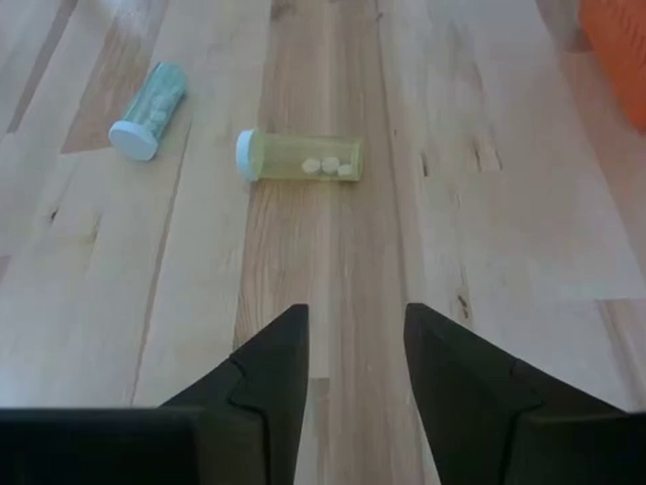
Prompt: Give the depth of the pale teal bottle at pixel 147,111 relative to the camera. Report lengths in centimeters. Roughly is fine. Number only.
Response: 26

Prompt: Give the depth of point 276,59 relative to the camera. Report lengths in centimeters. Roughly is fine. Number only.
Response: 29

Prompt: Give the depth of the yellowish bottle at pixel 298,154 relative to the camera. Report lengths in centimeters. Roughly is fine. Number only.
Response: 24

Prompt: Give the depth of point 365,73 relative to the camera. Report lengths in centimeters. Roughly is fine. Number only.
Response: 27

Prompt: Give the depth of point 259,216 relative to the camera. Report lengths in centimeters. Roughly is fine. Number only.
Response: 23

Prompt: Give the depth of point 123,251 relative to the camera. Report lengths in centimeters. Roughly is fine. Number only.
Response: 23

